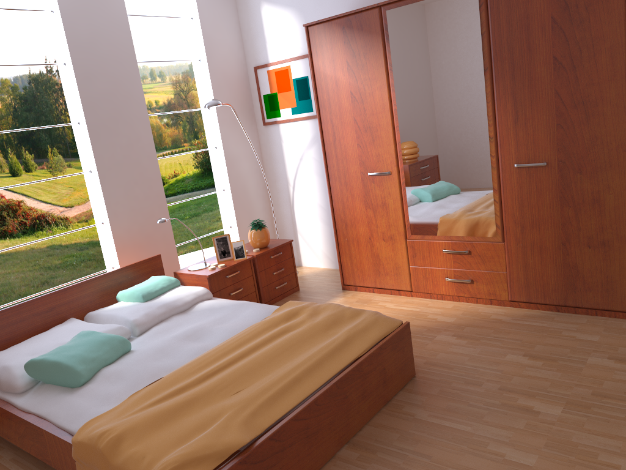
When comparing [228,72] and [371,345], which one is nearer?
[371,345]

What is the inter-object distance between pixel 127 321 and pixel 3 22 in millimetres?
3747

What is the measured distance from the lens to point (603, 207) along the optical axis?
2.97 meters

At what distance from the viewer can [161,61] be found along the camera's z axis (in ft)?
14.0

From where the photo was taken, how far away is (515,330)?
3.12m

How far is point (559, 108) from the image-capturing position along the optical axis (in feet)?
9.76

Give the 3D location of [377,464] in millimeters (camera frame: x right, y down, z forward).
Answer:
(255, 909, 2146)

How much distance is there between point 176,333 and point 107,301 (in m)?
0.87

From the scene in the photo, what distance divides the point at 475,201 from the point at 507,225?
0.24 metres

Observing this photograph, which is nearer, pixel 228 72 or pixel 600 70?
pixel 600 70

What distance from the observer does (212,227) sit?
6.66m

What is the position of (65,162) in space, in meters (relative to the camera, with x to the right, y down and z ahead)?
(-2.57, -0.75, 5.62)

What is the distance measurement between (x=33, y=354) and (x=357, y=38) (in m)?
2.72

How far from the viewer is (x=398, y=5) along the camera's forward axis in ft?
11.1

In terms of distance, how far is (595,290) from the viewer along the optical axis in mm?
3111

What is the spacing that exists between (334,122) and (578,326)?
2.06 metres

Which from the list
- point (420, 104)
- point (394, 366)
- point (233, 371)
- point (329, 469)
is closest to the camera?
point (329, 469)

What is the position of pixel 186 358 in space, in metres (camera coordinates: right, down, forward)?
(-0.62, 0.60, 2.65)

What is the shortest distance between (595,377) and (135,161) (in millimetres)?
3246

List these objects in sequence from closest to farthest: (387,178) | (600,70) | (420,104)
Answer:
(600,70) < (420,104) < (387,178)

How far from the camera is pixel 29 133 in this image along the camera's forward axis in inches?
212

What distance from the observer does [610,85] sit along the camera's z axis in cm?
280

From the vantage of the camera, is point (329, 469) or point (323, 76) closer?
point (329, 469)
